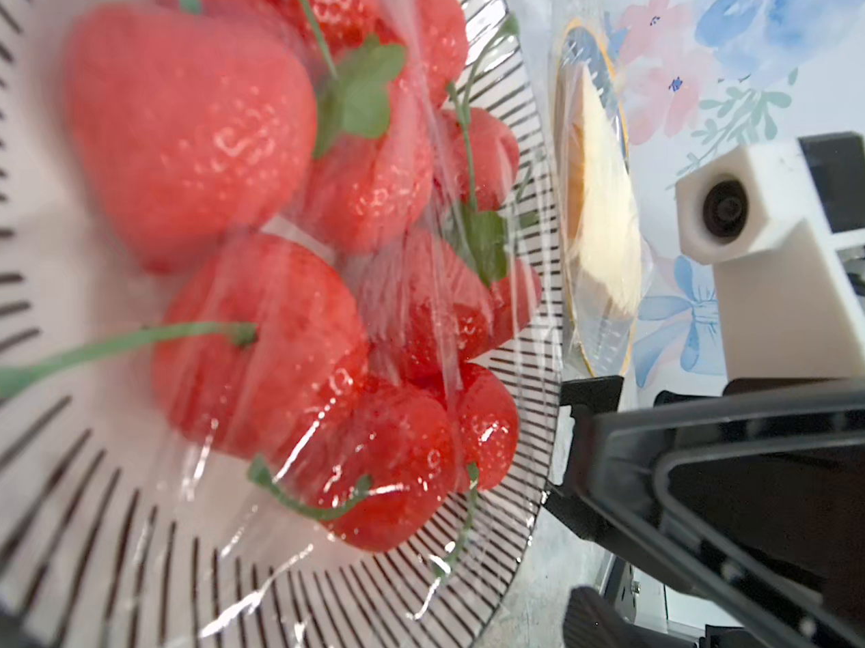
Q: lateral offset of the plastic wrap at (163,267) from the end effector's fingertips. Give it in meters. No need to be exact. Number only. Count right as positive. -0.04
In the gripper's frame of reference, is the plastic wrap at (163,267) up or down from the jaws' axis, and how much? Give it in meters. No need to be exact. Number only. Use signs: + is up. 0.07
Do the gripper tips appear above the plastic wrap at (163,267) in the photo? no
